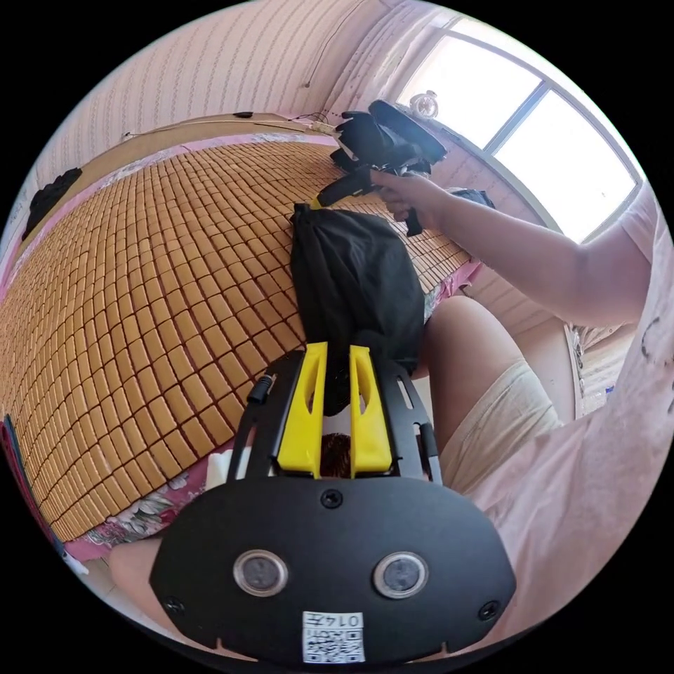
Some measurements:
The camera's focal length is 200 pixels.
depth of the surface at x=222, y=410: 18.1 cm
measured depth of the surface at x=168, y=351: 17.8 cm
depth at the surface at x=279, y=203: 33.9 cm
camera-to-surface at x=304, y=425 distance: 7.2 cm
depth of the surface at x=314, y=175: 44.8 cm
far object the surface at x=309, y=487 vs the surface at x=493, y=394: The surface at x=493, y=394
direct distance the surface at x=168, y=351–the surface at x=314, y=175: 58.4 cm
dist the surface at x=222, y=410 to the surface at x=279, y=203: 39.6 cm
